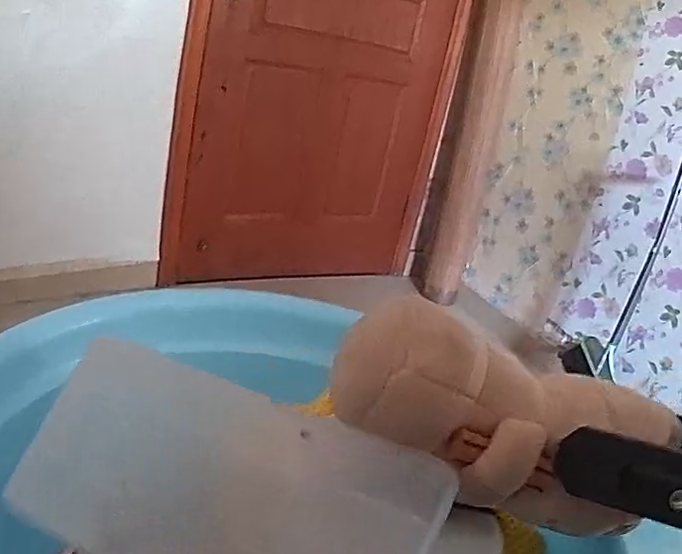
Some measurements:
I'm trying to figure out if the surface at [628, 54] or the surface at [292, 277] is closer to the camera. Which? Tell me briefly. The nearer one is the surface at [628, 54].
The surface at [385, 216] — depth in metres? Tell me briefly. It's roughly 2.02m from the lens.
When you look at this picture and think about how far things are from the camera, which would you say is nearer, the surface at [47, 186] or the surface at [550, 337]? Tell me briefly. The surface at [47, 186] sits closer.
